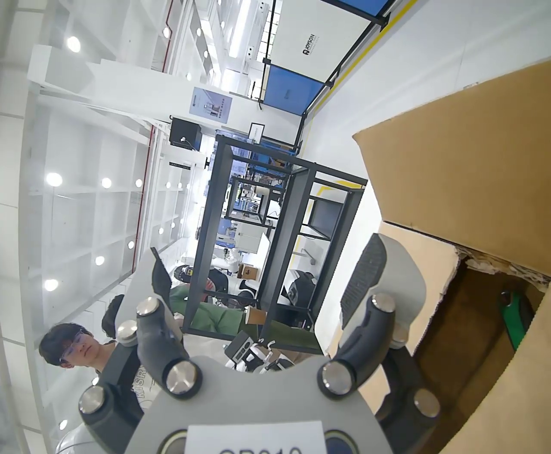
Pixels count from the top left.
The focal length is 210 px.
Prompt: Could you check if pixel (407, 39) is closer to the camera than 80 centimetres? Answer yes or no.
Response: No.

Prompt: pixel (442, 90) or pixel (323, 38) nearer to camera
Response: pixel (442, 90)

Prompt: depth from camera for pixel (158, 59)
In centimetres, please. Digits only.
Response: 398

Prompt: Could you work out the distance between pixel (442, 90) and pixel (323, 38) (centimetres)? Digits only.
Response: 167

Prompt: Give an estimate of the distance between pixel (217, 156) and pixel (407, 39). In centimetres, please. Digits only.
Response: 181

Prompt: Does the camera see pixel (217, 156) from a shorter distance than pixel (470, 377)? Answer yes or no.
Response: No.

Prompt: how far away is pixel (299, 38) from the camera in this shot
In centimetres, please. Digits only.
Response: 213

